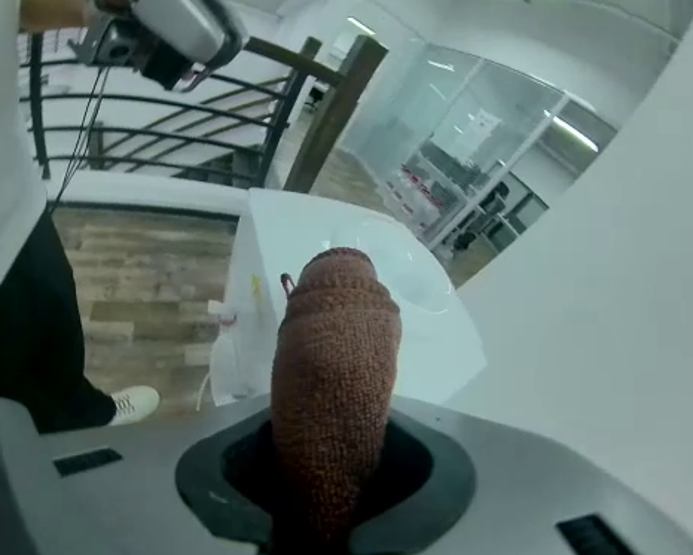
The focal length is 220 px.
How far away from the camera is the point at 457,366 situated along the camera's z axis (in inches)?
9.99

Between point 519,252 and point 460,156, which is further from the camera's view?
point 460,156

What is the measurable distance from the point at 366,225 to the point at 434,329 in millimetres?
160

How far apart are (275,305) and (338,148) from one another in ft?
14.17

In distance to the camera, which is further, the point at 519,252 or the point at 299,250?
the point at 519,252

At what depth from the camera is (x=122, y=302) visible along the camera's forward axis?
2.607ft

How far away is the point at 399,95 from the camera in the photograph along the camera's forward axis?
3103 mm

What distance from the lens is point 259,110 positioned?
203.8 cm

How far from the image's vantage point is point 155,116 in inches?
61.46

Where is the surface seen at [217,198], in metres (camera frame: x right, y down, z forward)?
(-0.882, -0.551, 1.363)

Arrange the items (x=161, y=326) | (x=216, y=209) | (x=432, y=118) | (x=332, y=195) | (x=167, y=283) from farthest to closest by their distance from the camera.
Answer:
(x=432, y=118), (x=332, y=195), (x=216, y=209), (x=167, y=283), (x=161, y=326)

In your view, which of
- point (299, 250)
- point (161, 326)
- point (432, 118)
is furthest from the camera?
point (432, 118)

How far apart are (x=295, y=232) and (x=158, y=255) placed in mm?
1285

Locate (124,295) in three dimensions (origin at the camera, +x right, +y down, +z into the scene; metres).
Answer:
(-1.096, 0.088, 0.815)

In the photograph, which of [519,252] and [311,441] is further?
[519,252]

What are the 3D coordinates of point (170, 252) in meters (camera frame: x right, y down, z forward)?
(-1.023, -0.151, 1.085)

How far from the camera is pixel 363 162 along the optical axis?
3.79m

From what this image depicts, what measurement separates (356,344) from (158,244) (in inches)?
59.30

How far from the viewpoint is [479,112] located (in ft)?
7.09

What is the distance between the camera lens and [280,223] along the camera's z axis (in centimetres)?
24.6

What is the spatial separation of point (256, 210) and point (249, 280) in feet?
0.27

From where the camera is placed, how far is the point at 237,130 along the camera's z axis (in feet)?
7.02

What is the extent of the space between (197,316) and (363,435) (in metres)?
1.19
